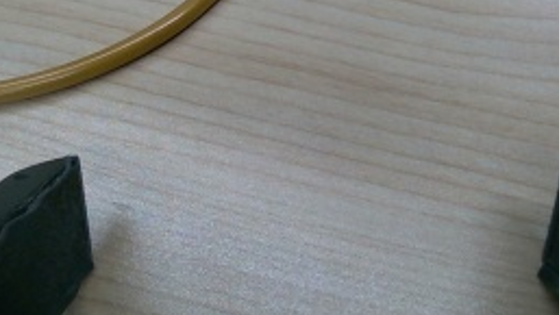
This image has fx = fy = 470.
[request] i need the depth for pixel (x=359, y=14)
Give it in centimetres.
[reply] Approximately 12 cm.
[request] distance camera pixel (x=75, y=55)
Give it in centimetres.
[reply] Estimated at 11 cm.
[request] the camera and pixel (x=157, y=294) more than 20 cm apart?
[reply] No.
